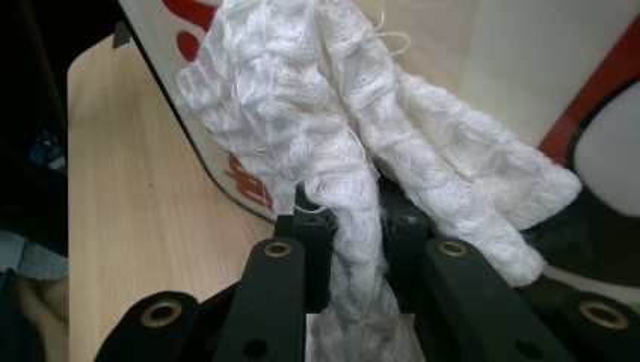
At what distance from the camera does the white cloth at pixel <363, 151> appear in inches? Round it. 3 inches
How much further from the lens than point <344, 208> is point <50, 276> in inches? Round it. 40 inches
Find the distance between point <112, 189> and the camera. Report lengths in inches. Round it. 10 inches
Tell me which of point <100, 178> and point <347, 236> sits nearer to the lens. point <347, 236>
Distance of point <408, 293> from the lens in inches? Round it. 3 inches
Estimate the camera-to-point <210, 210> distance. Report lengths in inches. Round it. 9 inches
